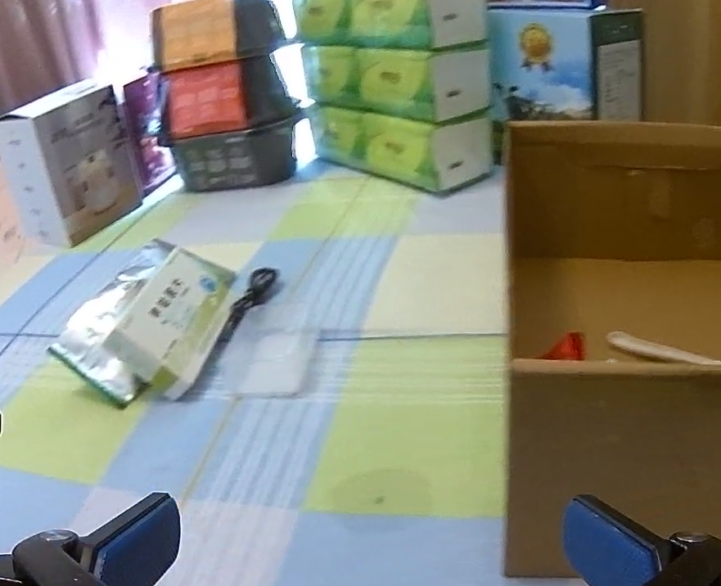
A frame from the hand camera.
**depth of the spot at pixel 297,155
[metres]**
0.890m

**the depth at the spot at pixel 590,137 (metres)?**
0.472m

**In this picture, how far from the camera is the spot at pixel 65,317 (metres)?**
0.579m

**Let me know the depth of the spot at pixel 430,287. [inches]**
20.9in

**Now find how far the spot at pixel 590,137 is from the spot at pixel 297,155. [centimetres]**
50.9cm

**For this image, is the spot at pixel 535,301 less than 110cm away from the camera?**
Yes

